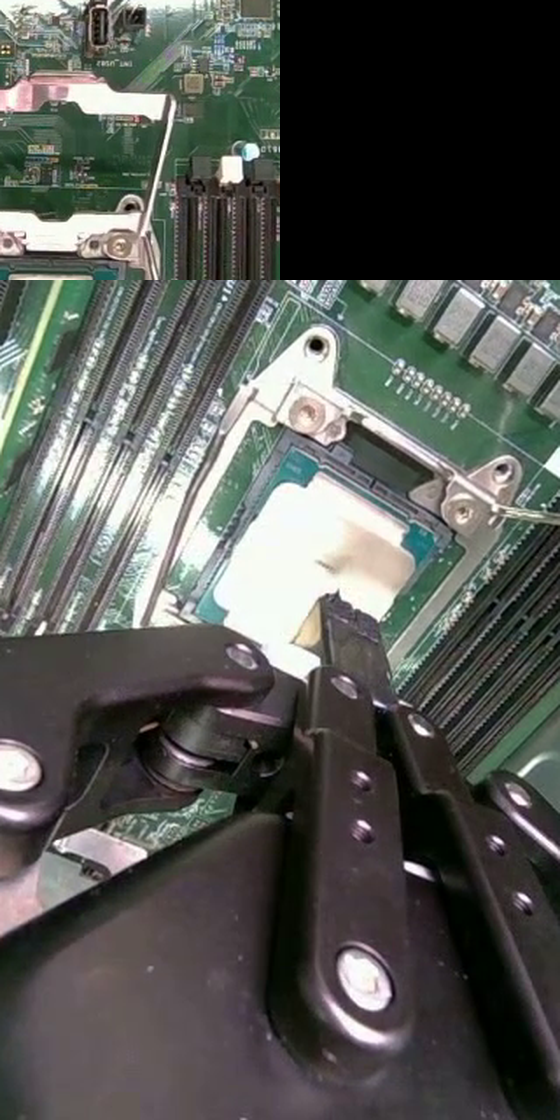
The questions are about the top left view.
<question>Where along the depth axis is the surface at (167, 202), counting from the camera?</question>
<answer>I'd say 206 millimeters.</answer>
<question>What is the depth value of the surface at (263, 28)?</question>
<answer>Around 217 millimeters.</answer>
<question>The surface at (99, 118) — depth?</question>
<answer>The surface at (99, 118) sits about 204 millimeters away.</answer>
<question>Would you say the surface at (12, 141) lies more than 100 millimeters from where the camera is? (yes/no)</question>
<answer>yes</answer>
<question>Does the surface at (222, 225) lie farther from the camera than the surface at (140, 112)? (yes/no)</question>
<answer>yes</answer>
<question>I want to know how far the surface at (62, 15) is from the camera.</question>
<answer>204 millimeters.</answer>
